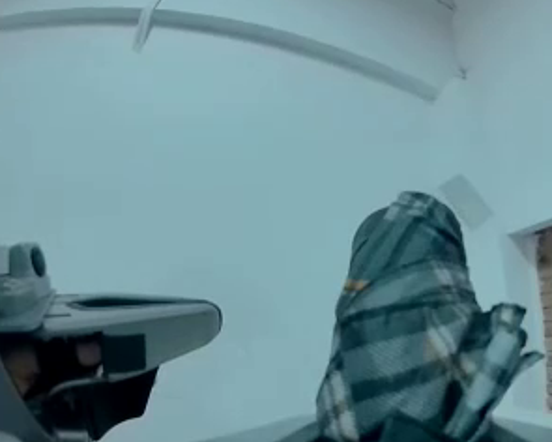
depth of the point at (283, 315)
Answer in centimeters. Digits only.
78.0
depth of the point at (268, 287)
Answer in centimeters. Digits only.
80.3
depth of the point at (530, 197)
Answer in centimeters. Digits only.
72.8
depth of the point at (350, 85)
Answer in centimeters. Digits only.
111.9
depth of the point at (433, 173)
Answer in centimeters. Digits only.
104.5
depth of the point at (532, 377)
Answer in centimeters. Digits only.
62.0
